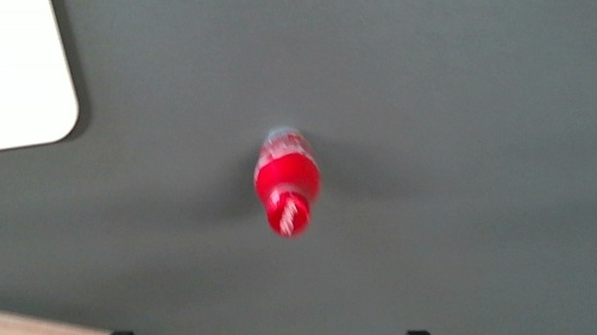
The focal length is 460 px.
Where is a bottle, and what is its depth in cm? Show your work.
Position in the image: (287, 176)
Opposite edges: (257, 192), (318, 170)
Span in pixels = √((318 - 257)² + (192 - 170)²) = 65 px
Actual span ≈ 5.0 cm
Distance from the camera = focal length · actual span / span in pixels = 460 · 5.0 / 65 = 35.4 cm
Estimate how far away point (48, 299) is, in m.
0.484
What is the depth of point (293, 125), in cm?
44.7
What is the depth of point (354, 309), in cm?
50.6
